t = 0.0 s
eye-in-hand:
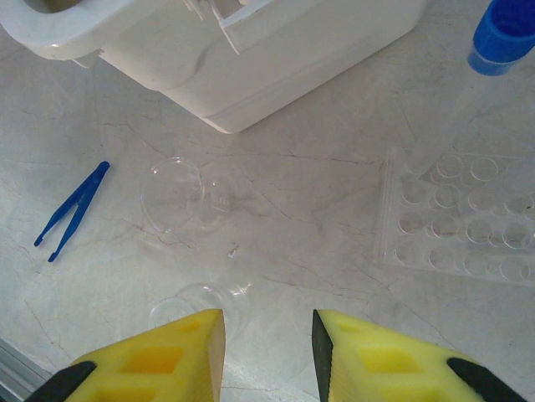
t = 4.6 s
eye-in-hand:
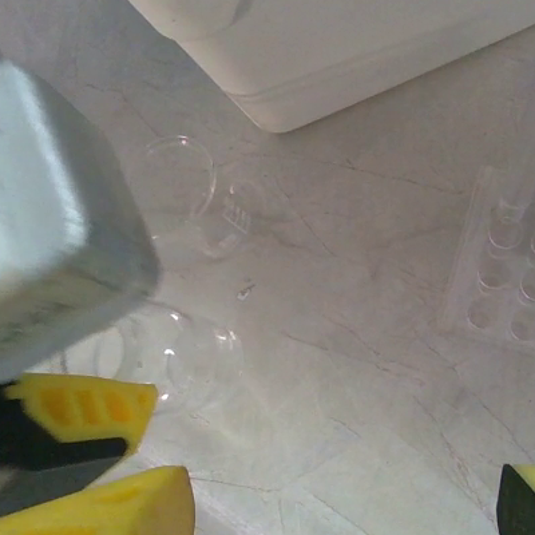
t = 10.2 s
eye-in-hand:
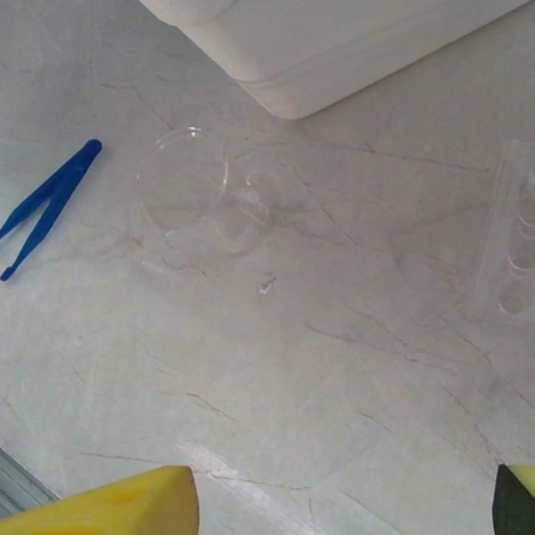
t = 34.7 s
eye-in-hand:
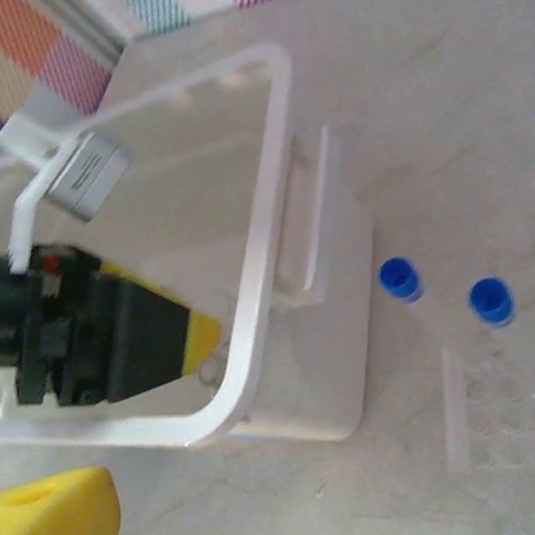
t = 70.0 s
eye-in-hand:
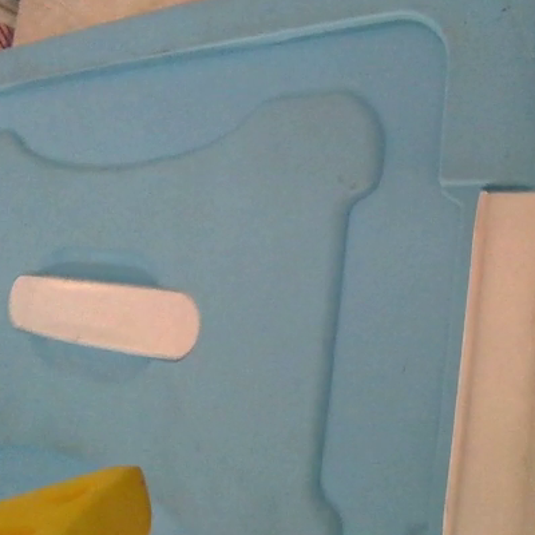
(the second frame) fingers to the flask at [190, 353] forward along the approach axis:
0.179 m.
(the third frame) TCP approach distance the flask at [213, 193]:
0.229 m.
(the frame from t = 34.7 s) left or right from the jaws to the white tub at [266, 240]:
Left.
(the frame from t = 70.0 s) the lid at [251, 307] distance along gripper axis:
0.086 m.
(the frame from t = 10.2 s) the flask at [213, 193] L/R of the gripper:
Left.
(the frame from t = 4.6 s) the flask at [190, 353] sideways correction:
0.084 m left.
